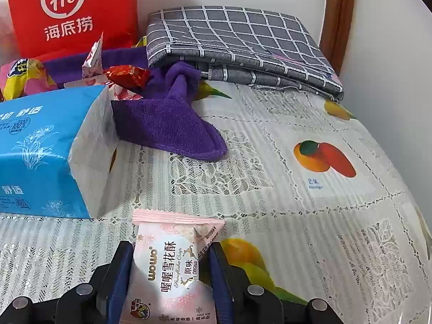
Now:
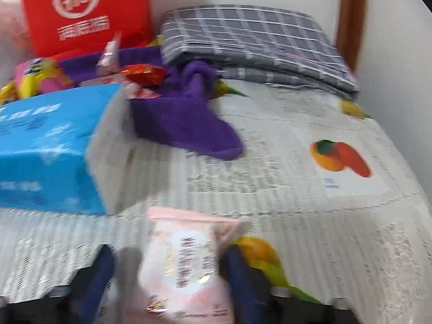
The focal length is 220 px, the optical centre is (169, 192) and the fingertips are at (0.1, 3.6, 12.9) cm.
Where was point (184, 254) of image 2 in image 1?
[168, 257]
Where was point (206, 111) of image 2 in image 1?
[189, 113]
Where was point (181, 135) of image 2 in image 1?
[164, 137]
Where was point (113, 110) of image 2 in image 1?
[96, 112]
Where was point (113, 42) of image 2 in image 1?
[99, 43]
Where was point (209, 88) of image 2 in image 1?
[193, 90]
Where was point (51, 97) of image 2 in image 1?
[34, 99]
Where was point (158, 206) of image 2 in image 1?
[141, 209]
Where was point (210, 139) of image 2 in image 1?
[193, 141]
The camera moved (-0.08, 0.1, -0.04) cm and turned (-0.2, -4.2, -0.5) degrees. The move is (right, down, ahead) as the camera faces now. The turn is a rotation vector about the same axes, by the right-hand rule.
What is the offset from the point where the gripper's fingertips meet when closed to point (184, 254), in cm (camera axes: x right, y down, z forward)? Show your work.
Same point in image 1: (168, 257)
Lens distortion: small
With the camera's turn undone = (168, 257) rotated by (0.2, 4.2, 0.5) degrees = (184, 256)
Parallax in y = 256 - 254 = 2 px, too small to triangulate
Depth ~ 10.7 cm
Right of the camera = (x - centre x) * depth / focal length = (184 - 169) * 10.7 / 220 = 0.7 cm
Down from the camera = (y - centre y) * depth / focal length = (254 - 192) * 10.7 / 220 = 3.0 cm
Offset = (right, down, depth) - fingertips = (0.7, 3.0, 10.7) - (0.1, 3.6, 12.9) = (0.6, -0.6, -2.2) cm
If I closed now, would that point be between the fingertips? maybe
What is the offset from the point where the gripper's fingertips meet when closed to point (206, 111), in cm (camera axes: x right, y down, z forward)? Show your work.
Same point in image 1: (189, 113)
Lens distortion: small
With the camera's turn undone = (189, 113) rotated by (0.2, 4.2, 0.5) degrees = (206, 112)
Parallax in y = 112 - 111 = 1 px, too small to triangulate
Depth ~ 16.9 cm
Right of the camera ~ 3.0 cm
Down from the camera ~ -6.6 cm
Offset = (right, down, depth) - fingertips = (3.0, -6.6, 16.9) - (0.1, 3.6, 12.9) = (2.9, -10.2, 4.0) cm
If I closed now, would that point be between the fingertips? no
